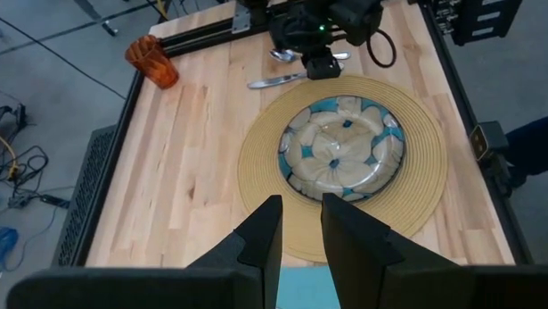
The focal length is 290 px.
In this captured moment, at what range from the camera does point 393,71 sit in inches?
22.44

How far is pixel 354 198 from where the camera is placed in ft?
1.46

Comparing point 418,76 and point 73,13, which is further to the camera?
point 73,13

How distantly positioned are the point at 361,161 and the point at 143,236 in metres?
0.44

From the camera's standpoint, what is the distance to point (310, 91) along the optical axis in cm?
60.9

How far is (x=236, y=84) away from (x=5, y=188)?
2.42 metres

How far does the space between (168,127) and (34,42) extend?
149.11 inches

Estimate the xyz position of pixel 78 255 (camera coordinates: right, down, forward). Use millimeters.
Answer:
(-392, 203, 572)

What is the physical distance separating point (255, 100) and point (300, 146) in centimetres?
17.9

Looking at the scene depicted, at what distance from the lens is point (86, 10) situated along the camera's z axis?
8.846ft

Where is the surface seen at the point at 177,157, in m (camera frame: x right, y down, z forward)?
(-0.213, 0.007, 0.637)

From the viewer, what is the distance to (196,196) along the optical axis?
0.57 meters

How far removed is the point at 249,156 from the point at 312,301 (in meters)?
0.28

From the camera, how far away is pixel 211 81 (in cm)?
72.7

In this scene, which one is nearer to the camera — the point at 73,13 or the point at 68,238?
the point at 68,238

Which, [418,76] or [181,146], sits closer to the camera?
[418,76]

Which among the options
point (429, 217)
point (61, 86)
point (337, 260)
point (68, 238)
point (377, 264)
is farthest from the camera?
point (61, 86)

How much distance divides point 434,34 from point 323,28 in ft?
0.85

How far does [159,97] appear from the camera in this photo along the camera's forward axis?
0.76 m

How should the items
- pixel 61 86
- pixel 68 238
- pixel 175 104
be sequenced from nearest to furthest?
pixel 175 104
pixel 68 238
pixel 61 86

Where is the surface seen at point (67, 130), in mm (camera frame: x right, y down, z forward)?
(-1640, -188, 2271)

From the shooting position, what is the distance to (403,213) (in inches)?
17.04

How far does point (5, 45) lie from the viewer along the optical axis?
3475mm
